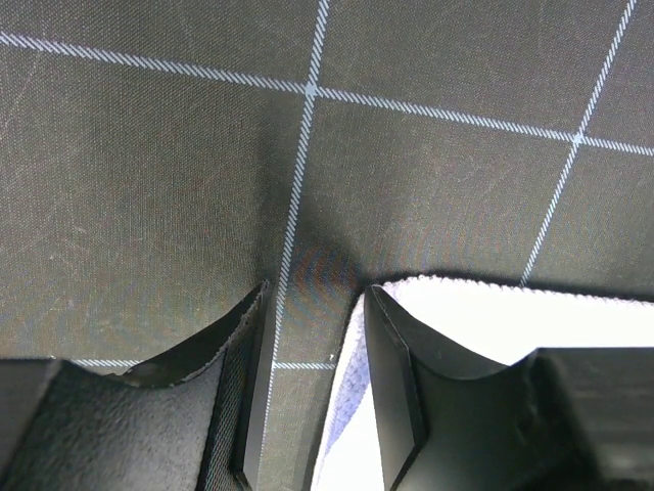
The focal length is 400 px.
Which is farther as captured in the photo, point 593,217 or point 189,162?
point 593,217

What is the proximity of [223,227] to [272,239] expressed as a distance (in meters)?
0.018

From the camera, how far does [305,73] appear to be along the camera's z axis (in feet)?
0.413

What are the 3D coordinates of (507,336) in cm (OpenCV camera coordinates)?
(7.9, 3.9, 17.7)

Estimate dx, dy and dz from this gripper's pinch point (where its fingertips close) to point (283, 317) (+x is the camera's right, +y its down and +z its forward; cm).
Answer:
(-1.4, 0.9, 1.0)

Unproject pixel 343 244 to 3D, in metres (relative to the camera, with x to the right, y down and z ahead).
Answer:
(0.006, -0.001, 0.152)

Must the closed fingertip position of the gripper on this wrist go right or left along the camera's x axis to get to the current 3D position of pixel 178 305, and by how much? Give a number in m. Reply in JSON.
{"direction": "left", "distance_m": 0.052}

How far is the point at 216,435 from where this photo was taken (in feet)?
0.221

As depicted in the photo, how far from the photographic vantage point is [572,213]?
0.165 metres

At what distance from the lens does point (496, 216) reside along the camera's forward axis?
159 mm

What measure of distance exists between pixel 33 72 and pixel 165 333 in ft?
0.309

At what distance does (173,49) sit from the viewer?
117mm

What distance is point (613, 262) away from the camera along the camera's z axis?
18.0 cm

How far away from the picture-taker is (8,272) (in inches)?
5.24

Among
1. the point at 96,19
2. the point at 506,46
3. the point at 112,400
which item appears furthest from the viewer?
the point at 506,46

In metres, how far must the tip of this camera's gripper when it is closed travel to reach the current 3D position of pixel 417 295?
0.041

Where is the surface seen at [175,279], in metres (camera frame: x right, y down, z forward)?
(-0.055, 0.012, 0.145)

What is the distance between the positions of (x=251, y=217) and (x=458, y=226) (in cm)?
8.0

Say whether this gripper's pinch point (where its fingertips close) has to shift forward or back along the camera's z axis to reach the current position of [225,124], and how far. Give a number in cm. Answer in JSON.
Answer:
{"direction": "back", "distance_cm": 2.2}

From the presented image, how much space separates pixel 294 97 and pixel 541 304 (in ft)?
0.443

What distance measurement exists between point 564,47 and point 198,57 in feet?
0.403

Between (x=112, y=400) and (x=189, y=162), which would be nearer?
(x=112, y=400)

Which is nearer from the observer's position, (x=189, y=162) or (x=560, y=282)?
(x=189, y=162)

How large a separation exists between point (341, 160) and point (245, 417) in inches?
3.43

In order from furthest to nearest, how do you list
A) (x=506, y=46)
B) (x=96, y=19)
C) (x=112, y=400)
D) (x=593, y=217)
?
(x=593, y=217), (x=506, y=46), (x=96, y=19), (x=112, y=400)

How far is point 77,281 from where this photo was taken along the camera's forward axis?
139mm

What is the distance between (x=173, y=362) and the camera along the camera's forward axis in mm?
78
